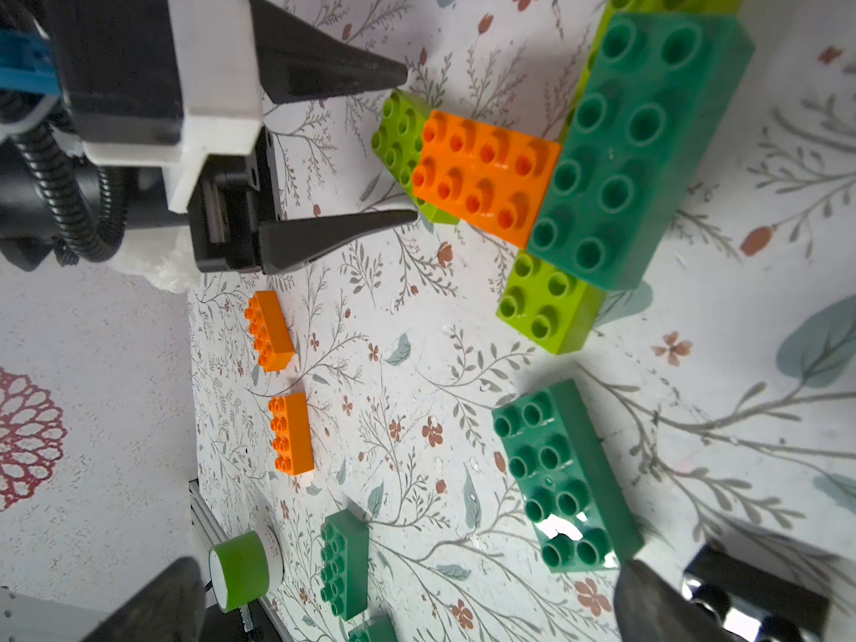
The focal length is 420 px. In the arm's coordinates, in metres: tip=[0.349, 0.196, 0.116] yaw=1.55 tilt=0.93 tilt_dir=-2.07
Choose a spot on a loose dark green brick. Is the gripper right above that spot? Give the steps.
Loose dark green brick: pixel (563, 474)
Going straight down, the gripper lands at: (608, 479)
Gap right in the image ~ -0.014 m
Gap up in the image ~ -0.001 m
Image right, in the arm's axes = (cos(yaw), sin(yaw)) = (cos(1.55), sin(1.55)) = (0.021, 1.000)
Image up, in the arm's axes = (-sin(yaw), cos(yaw)) = (-1.000, 0.021)
Move = gap right * image right + gap up * image up = -0.014 * (0.021, 1.000) + (-0.001) * (-1.000, 0.021) = (0.001, -0.014) m
Goal = tip + move = (0.349, 0.196) + (0.001, -0.014) = (0.350, 0.182) m
Length of the move = sqrt(0.001**2 + (-0.014)**2) = 0.014 m
Lined up (within 0.02 m)? 0.014 < 0.02, so yes
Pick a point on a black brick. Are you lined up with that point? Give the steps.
Black brick: pixel (751, 616)
Going straight down, the gripper lands at: (608, 479)
Gap right in the image ~ 0.044 m
Gap up in the image ~ -0.023 m
Image right, in the arm's axes = (cos(yaw), sin(yaw)) = (cos(1.55), sin(1.55)) = (0.021, 1.000)
Image up, in the arm's axes = (-sin(yaw), cos(yaw)) = (-1.000, 0.021)
Move = gap right * image right + gap up * image up = 0.044 * (0.021, 1.000) + (-0.023) * (-1.000, 0.021) = (0.024, 0.044) m
Goal = tip + move = (0.349, 0.196) + (0.024, 0.044) = (0.373, 0.240) m
Length of the move = sqrt(0.024**2 + 0.044**2) = 0.050 m
Lined up (within 0.02 m)? 0.050 >= 0.02, so no
